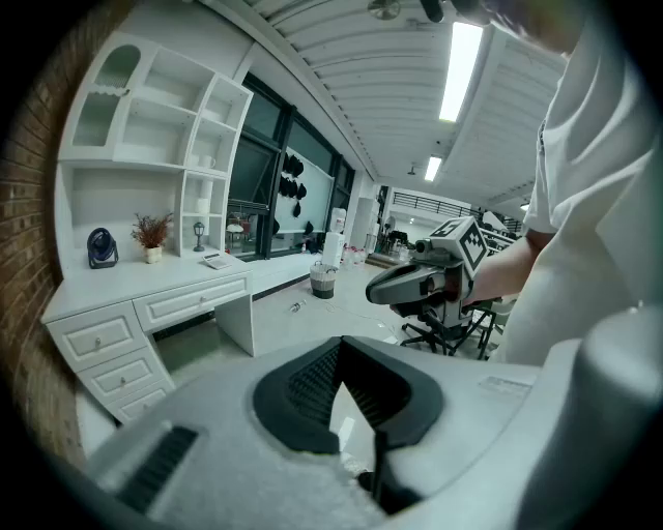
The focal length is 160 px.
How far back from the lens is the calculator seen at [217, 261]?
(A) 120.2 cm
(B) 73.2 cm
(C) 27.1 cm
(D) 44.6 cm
B
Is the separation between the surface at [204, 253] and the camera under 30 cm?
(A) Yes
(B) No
B
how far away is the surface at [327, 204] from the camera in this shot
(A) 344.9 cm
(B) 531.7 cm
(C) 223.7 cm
A
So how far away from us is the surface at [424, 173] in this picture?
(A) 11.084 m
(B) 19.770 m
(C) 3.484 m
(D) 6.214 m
C
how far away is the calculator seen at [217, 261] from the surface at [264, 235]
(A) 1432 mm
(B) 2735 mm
A
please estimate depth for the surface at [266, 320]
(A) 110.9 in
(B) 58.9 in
B
